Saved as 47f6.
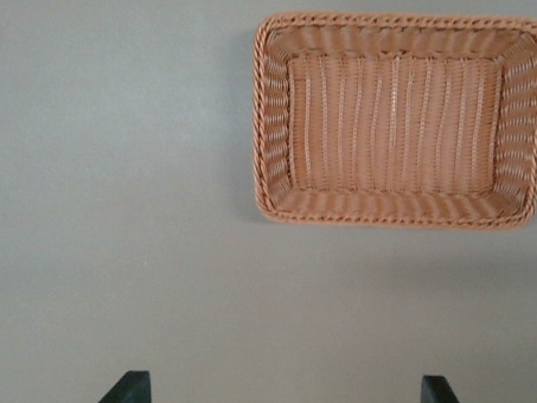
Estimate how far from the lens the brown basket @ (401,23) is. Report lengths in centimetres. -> ~52.1 cm
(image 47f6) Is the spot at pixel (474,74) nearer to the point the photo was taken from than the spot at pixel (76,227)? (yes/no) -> Yes
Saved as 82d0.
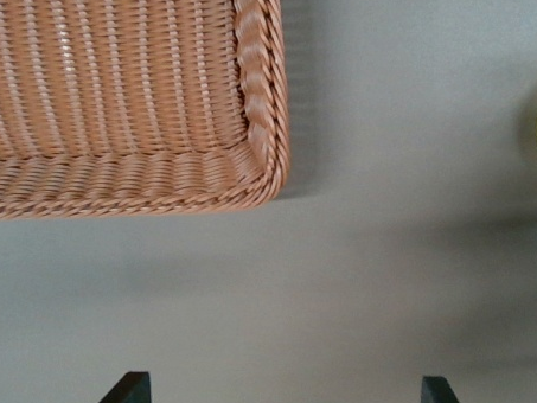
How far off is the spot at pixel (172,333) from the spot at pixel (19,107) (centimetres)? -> ~23.2 cm
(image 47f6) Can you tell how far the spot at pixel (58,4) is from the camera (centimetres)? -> ~63.1 cm
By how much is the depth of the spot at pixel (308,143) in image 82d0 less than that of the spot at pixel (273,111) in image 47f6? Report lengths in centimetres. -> 19.7 cm
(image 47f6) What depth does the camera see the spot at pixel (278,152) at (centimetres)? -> ~59.0 cm
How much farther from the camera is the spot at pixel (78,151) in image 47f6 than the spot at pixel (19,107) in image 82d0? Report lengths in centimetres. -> 25.7 cm
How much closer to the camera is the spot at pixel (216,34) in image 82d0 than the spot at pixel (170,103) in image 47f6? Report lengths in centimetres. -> 26.8 cm
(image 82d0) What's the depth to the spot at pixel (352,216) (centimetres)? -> ~38.8 cm
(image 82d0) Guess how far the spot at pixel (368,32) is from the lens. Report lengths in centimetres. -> ~35.2 cm
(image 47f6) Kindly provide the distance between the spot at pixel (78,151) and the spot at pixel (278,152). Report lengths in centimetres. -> ~27.6 cm
